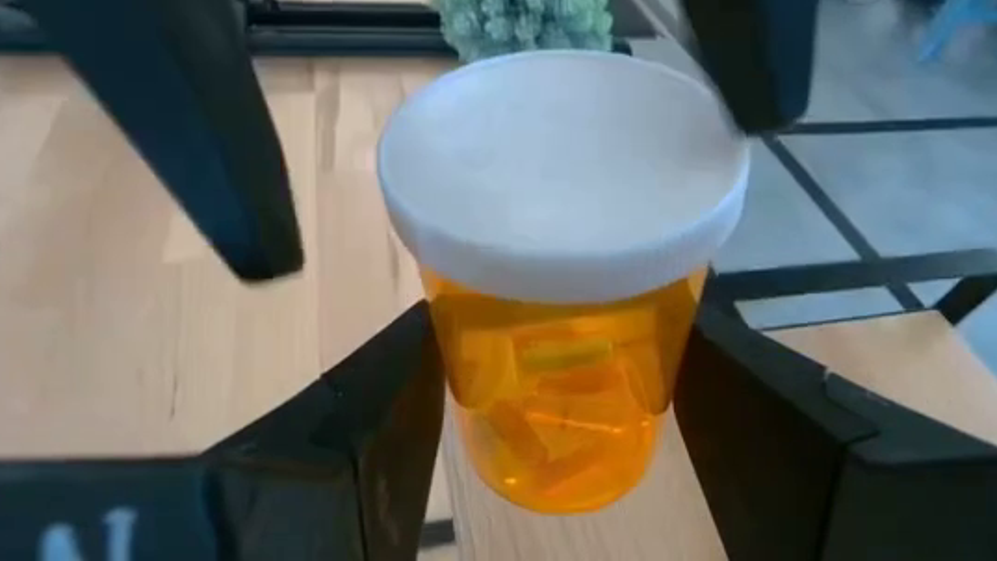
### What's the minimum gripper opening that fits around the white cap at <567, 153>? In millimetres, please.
roughly 48 mm

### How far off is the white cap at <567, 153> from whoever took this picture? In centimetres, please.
roughly 8 cm

